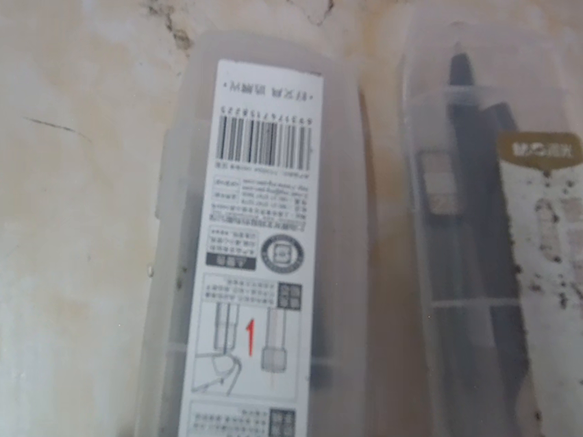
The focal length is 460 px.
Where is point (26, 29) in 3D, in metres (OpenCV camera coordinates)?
(-0.069, -0.045, 0.112)

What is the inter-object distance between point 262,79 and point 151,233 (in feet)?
0.143

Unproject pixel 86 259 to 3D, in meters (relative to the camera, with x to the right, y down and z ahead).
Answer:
(-0.048, 0.009, 0.103)

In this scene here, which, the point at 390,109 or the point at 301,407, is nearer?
the point at 301,407

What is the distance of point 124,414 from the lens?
98mm

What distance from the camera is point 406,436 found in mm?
111

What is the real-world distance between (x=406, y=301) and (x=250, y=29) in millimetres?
79

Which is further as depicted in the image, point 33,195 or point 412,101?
point 412,101

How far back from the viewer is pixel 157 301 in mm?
98

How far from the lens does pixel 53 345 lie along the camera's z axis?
0.320 ft

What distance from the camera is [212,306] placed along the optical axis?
9.1 centimetres

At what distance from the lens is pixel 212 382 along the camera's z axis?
0.087 m

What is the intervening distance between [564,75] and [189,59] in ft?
0.362

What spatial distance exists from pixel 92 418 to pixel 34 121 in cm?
6.7

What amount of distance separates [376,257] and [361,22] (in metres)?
0.063

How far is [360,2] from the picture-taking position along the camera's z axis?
0.447 feet

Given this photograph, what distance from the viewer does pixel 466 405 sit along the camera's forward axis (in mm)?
116

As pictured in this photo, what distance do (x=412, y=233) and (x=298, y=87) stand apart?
0.046 metres

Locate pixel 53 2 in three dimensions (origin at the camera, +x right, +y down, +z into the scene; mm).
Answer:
(-63, -53, 115)

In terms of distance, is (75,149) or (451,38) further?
(451,38)

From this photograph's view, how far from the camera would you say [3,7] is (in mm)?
112
